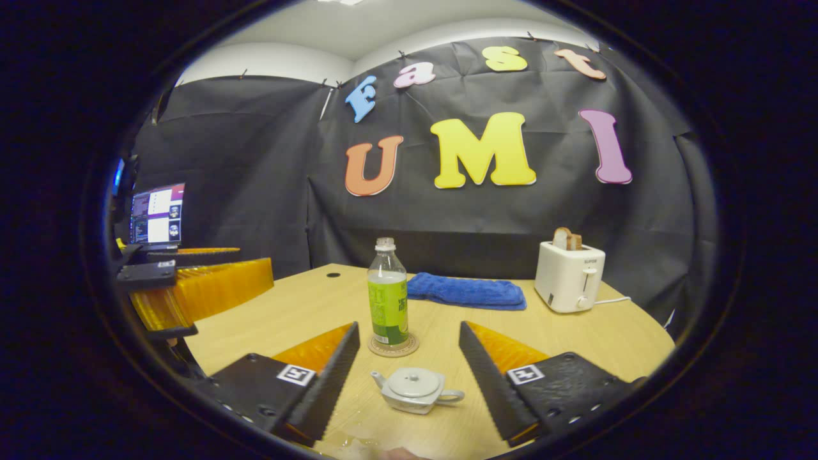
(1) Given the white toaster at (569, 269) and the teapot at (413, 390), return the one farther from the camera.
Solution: the white toaster
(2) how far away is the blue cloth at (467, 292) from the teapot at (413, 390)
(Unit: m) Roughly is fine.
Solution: 0.40 m
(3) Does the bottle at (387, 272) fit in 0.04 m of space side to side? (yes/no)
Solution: no
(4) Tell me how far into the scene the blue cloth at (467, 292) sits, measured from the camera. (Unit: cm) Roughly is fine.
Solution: 51 cm
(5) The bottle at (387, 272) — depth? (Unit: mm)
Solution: 276 mm
